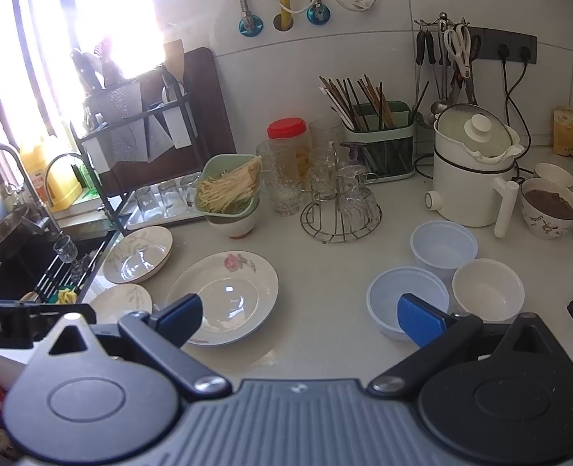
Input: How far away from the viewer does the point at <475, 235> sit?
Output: The point at <475, 235> sits about 50.7 cm away.
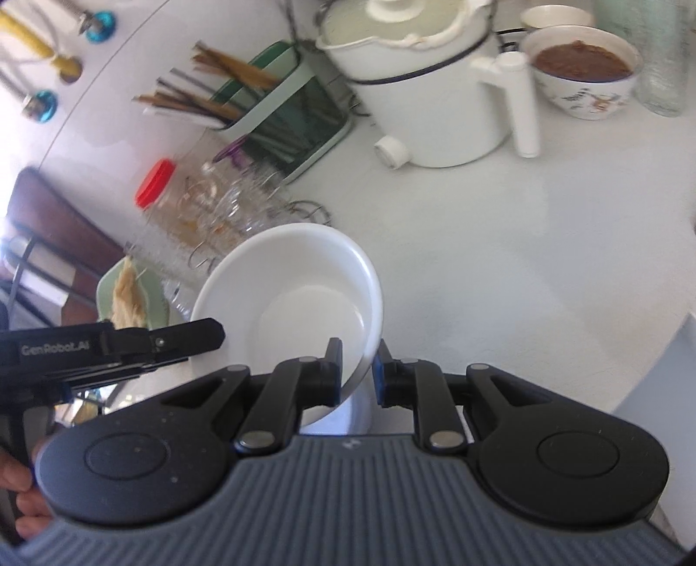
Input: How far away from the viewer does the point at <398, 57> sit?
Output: The point at <398, 57> sits about 22.6 cm away.
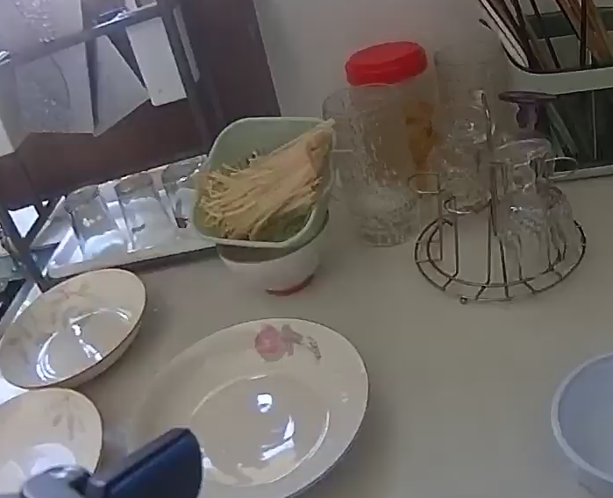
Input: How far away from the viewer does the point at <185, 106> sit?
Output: The point at <185, 106> sits about 72.4 cm away.
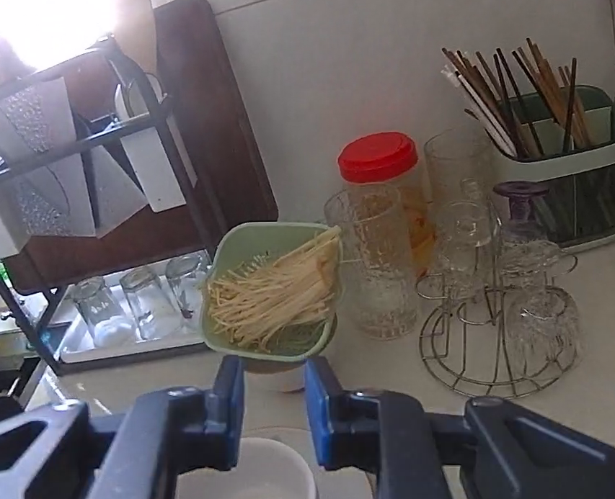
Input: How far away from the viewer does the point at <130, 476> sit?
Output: The point at <130, 476> sits about 6.4 cm away.
